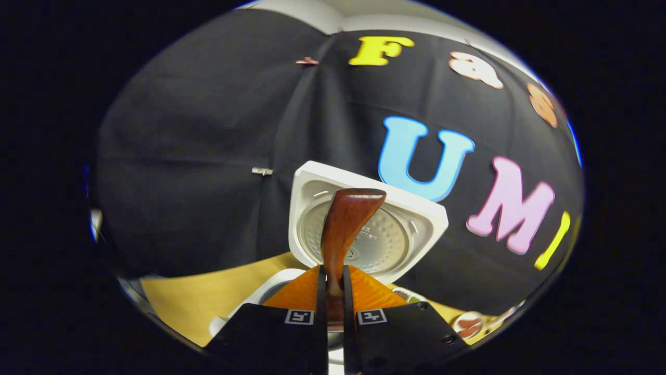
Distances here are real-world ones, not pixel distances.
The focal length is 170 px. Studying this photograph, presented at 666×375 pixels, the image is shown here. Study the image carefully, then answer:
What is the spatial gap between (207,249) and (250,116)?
0.915 m

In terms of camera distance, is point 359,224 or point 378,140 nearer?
point 359,224

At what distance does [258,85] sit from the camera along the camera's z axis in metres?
0.682

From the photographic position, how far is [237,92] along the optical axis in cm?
66.2

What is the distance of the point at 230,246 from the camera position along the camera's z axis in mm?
858

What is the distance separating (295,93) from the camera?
689 mm

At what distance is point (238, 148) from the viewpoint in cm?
80.4

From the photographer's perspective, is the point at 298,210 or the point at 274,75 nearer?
the point at 298,210

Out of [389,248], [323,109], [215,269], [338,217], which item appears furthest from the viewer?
[215,269]

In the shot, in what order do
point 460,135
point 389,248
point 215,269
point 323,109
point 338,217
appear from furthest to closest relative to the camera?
point 215,269
point 323,109
point 460,135
point 389,248
point 338,217

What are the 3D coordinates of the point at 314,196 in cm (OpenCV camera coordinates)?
(-3.0, 0.9, 24.3)

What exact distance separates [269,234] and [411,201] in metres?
0.799

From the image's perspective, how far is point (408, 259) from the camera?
224mm

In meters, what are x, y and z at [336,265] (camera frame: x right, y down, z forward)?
(0.002, 0.060, 0.106)

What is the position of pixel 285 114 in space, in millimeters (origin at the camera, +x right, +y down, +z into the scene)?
(-242, -431, 717)

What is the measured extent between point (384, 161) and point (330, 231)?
1.747 ft

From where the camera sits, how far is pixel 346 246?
102mm

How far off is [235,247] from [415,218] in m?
1.087

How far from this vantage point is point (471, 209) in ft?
1.371

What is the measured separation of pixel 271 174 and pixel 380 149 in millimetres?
523

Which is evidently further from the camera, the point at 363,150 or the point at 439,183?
the point at 363,150

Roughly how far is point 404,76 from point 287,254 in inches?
36.21

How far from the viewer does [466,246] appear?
1.375ft
